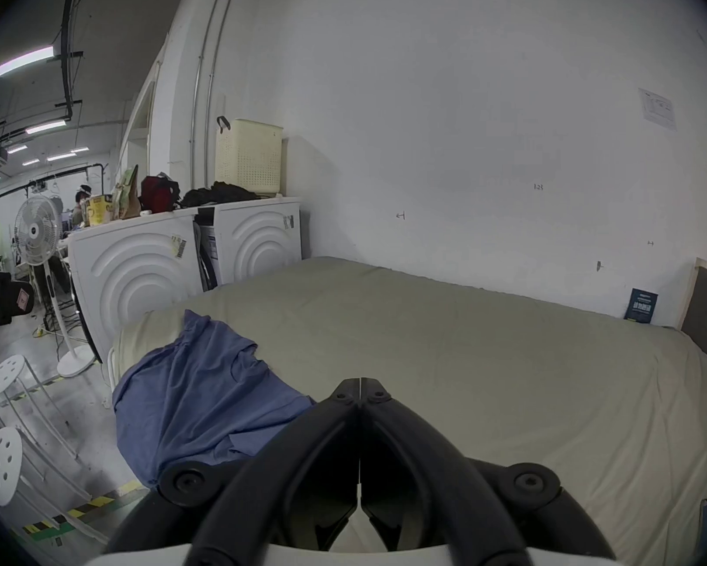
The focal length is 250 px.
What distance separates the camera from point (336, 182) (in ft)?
4.54

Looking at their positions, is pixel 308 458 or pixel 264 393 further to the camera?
pixel 264 393

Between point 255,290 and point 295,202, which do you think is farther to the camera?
point 295,202

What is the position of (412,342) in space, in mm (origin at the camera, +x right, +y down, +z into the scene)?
(148, 153, 607)

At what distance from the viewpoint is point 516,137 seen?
0.79 meters

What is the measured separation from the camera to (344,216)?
55.79 inches

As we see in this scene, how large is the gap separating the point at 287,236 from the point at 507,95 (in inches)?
53.34

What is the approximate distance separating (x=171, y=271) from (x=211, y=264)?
0.770ft

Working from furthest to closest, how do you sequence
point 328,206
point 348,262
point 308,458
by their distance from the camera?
point 328,206 → point 348,262 → point 308,458

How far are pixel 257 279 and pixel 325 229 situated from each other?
2.069 ft

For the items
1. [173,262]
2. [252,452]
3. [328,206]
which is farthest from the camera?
[328,206]

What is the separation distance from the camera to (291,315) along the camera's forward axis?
0.74 meters

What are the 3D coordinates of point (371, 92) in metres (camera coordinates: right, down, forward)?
(0.089, -1.039, 1.088)

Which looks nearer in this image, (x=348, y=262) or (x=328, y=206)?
(x=348, y=262)

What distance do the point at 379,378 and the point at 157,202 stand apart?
3.428ft

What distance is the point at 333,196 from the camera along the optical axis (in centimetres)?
142.2

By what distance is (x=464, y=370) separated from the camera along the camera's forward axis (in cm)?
49.3

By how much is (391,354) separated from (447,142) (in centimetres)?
97.3

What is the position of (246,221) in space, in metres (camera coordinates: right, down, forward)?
(-0.528, -0.300, 1.128)

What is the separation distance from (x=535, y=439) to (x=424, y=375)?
264mm

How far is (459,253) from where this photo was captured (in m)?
1.10

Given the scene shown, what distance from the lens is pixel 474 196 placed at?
98.2 cm

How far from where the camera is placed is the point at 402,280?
1065 millimetres
